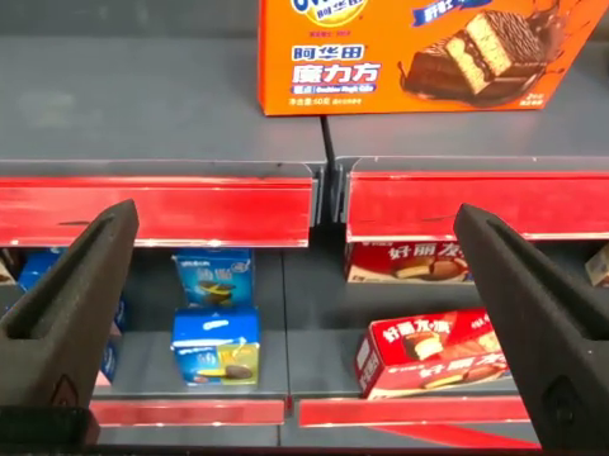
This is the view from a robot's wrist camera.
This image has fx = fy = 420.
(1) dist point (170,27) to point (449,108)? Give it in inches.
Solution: 8.4 in
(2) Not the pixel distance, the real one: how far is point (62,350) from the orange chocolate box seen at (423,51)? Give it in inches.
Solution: 8.8 in
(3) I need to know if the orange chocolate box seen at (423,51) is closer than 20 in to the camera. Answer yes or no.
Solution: yes
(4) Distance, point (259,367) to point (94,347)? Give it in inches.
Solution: 20.2 in
